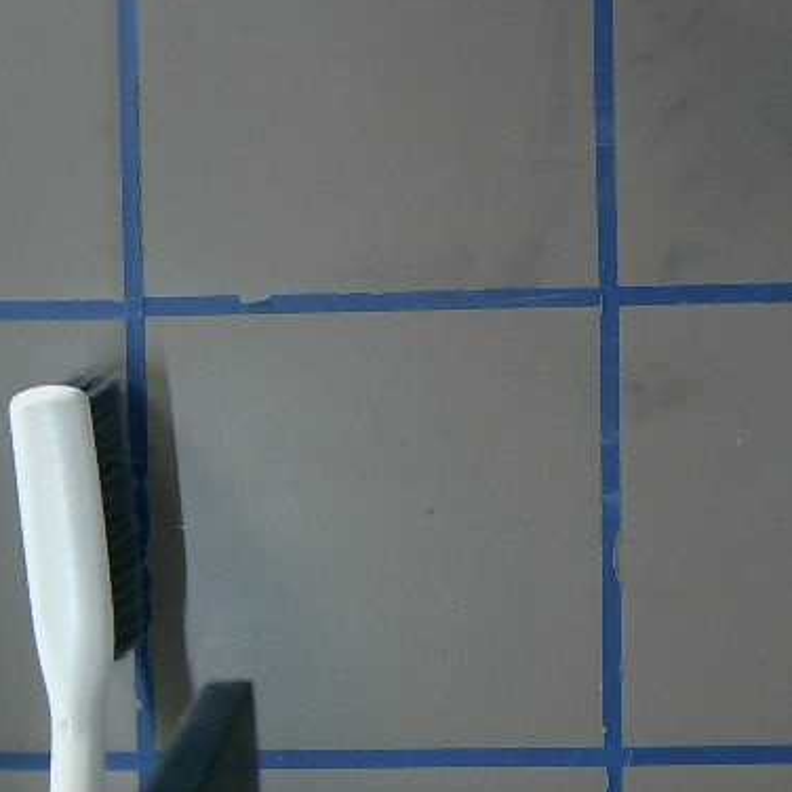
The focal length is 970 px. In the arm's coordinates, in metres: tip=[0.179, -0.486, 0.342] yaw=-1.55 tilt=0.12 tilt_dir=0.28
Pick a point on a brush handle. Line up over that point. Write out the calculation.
Brush handle: pixel (49, 418)
Spot straight below the gripper: (519, 472)
Offset right in the image ≈ -0.216 m
Offset up in the image ≈ 0.035 m
Image right, in the arm's axes = (cos(yaw), sin(yaw)) = (cos(-1.55), sin(-1.55)) = (0.021, -1.000)
Image up, in the arm's axes = (-sin(yaw), cos(yaw)) = (1.000, 0.021)
Move = offset right * image right + offset up * image up = -0.216 * (0.021, -1.000) + 0.035 * (1.000, 0.021) = (0.030, 0.217) m
Target = tip + move = (0.179, -0.486) + (0.030, 0.217) = (0.209, -0.269) m
Length of the move = sqrt(0.030^2 + 0.217^2) = 0.219 m
Lined up already (within 0.02 m)? 0.219 >= 0.02, so no
